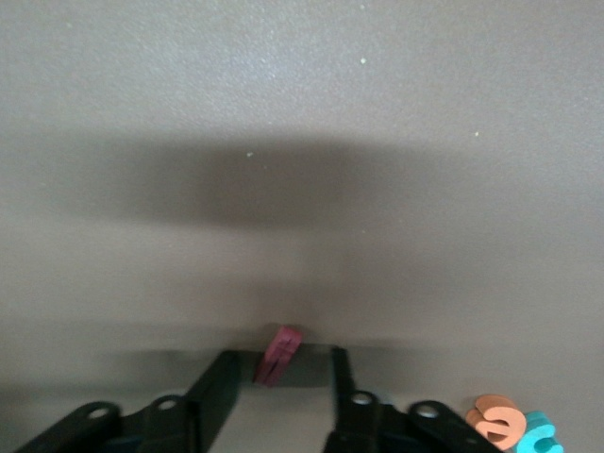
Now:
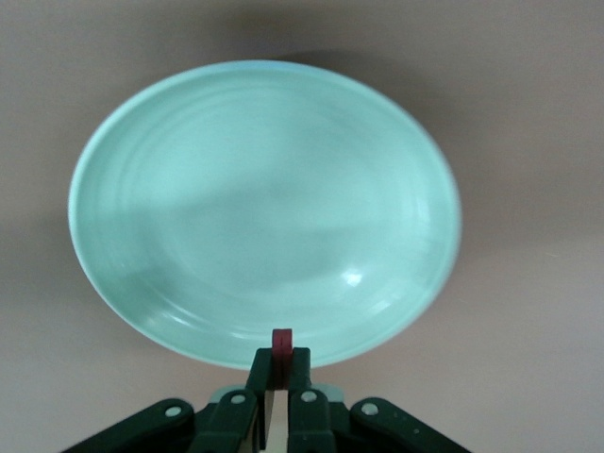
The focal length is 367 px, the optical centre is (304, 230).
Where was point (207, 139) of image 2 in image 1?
out of view
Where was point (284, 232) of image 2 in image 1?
out of view
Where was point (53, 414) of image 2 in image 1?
out of view
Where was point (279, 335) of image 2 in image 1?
moved
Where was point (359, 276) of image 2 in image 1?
out of view
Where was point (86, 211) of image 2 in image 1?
out of view
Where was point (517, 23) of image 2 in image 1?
[15, 292]
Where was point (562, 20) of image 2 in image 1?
[70, 300]
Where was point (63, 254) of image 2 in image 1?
out of view
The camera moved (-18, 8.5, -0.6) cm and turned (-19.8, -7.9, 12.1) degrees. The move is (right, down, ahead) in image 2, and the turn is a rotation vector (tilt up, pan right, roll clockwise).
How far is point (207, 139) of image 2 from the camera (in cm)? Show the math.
Match in image 1: out of view, so can't triangulate
Estimated depth ≈ 17.6 cm
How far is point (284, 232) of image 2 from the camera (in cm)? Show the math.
Match in image 1: out of view, so can't triangulate
Estimated depth ≈ 21.2 cm
